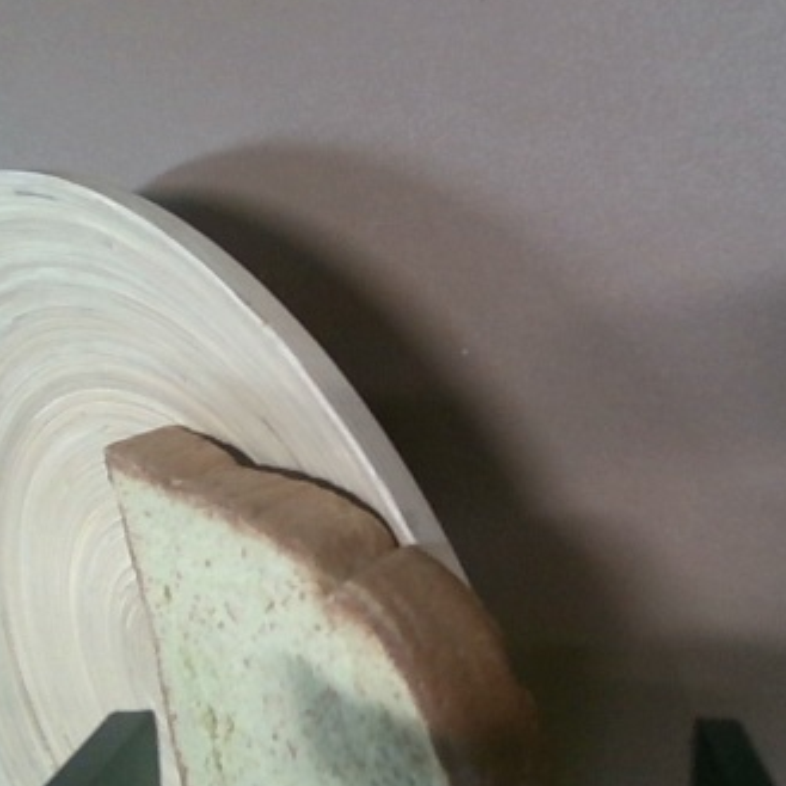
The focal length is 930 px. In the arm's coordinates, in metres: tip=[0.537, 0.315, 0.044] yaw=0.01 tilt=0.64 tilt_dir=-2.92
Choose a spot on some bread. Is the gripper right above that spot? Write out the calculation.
Bread: at (359, 748)
Going straight down, the gripper lands at: (434, 744)
Offset right in the image: about -0.012 m
Offset up in the image: about -0.002 m
Image right, in the arm's axes = (cos(yaw), sin(yaw)) = (cos(0.01), sin(0.01)) = (1.000, 0.010)
Image up, in the arm's axes = (-sin(yaw), cos(yaw)) = (-0.010, 1.000)
Move = offset right * image right + offset up * image up = -0.012 * (1.000, 0.010) + (-0.002) * (-0.010, 1.000) = (-0.012, -0.002) m
Target = tip + move = (0.537, 0.315) + (-0.012, -0.002) = (0.525, 0.313) m
Length of the move = sqrt((-0.012)^2 + (-0.002)^2) = 0.012 m
Lined up (within 0.02 m)? 0.012 < 0.02, so yes
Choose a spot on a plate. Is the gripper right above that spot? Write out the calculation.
Plate: at (41, 318)
Going straight down, the gripper lands at: (434, 744)
Offset right in the image: about -0.157 m
Offset up in the image: about 0.061 m
Image right, in the arm's axes = (cos(yaw), sin(yaw)) = (cos(0.01), sin(0.01)) = (1.000, 0.010)
Image up, in the arm's axes = (-sin(yaw), cos(yaw)) = (-0.010, 1.000)
Move = offset right * image right + offset up * image up = -0.157 * (1.000, 0.010) + 0.061 * (-0.010, 1.000) = (-0.158, 0.059) m
Target = tip + move = (0.537, 0.315) + (-0.158, 0.059) = (0.379, 0.374) m
Length of the move = sqrt((-0.158)^2 + 0.059^2) = 0.169 m
Lined up (within 0.02 m)? 0.169 >= 0.02, so no
